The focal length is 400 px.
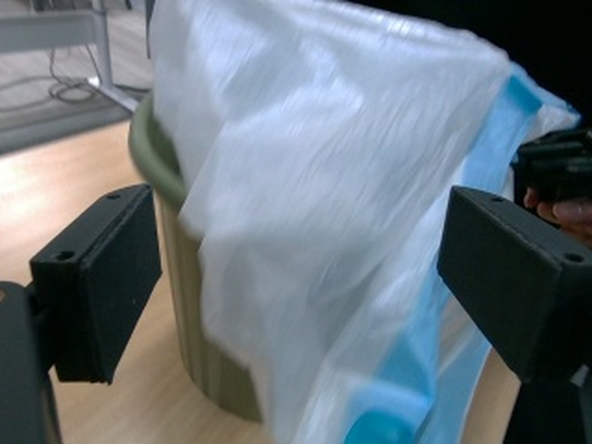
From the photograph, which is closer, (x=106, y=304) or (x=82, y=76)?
(x=106, y=304)

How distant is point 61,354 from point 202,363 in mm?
215

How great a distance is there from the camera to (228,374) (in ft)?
0.863

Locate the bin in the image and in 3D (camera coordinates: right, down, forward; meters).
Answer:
[191, 306], at (-0.063, 0.051, 0.240)

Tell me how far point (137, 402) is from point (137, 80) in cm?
222.9

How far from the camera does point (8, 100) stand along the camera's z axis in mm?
1785

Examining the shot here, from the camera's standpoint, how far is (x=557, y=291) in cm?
7.3

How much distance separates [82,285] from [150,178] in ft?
0.375

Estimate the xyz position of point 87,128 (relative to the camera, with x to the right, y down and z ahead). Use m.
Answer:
(-0.920, -0.413, 1.726)

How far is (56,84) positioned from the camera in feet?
6.501

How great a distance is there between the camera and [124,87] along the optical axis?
6.776 ft

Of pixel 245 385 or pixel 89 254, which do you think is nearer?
pixel 89 254

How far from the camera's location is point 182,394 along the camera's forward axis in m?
0.299

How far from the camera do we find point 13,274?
0.352m

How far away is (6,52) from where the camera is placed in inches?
61.68

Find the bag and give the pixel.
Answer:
(330, 185)

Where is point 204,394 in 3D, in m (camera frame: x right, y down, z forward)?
(-0.070, 0.132, 0.303)

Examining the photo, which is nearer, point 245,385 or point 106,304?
point 106,304

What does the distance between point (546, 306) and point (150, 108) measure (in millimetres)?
211
